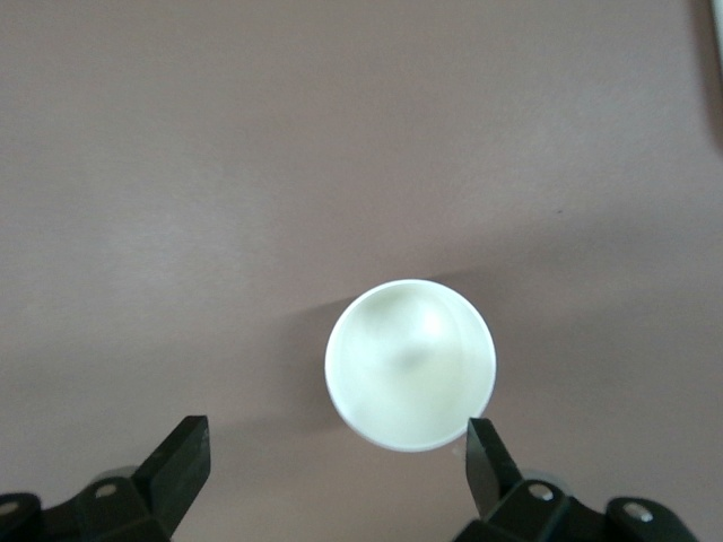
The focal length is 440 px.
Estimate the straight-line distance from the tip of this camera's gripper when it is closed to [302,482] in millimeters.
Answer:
144

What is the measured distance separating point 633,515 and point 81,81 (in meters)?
0.337

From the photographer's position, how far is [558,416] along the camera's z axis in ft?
0.931

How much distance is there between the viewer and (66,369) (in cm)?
27.8

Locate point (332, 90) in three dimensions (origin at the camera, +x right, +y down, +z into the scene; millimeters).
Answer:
(-20, -115, 270)

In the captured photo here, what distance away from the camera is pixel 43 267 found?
10.79 inches

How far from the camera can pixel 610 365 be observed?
28.2 cm

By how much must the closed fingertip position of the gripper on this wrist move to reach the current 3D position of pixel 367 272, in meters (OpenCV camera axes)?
(0.012, -0.064, 0.112)

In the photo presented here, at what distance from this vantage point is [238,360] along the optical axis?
0.915 ft

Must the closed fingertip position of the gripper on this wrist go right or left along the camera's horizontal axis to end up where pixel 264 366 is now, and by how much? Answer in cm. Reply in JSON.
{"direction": "left", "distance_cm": 5.4}

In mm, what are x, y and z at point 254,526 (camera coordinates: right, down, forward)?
(-73, 165, 286)

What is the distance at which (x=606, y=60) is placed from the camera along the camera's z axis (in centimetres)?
27.1

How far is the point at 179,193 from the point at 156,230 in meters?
0.027

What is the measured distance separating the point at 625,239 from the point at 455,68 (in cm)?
15.3

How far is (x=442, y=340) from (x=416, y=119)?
0.138 meters

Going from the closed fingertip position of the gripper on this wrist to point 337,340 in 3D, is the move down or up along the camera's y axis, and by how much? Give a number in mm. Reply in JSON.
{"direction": "up", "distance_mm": 32}

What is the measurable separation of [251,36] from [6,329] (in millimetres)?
241

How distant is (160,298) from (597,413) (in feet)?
0.954

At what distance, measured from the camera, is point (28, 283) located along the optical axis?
0.901 ft

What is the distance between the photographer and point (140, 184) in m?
0.272

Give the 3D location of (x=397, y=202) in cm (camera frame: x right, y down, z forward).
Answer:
(2.0, -4.6, 27.4)

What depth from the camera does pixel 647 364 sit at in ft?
0.926
